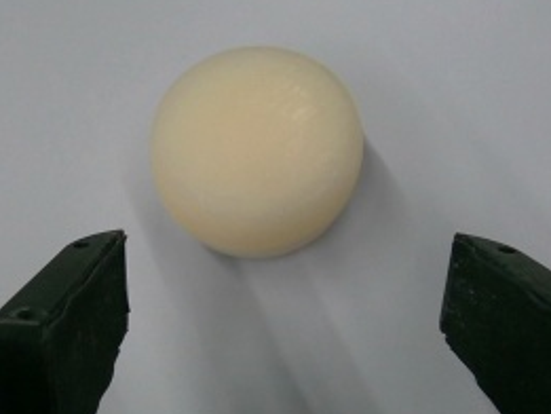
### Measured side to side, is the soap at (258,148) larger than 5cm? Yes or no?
yes

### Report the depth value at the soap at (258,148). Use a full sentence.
The distance between the lens and the soap at (258,148) is 12.6cm.

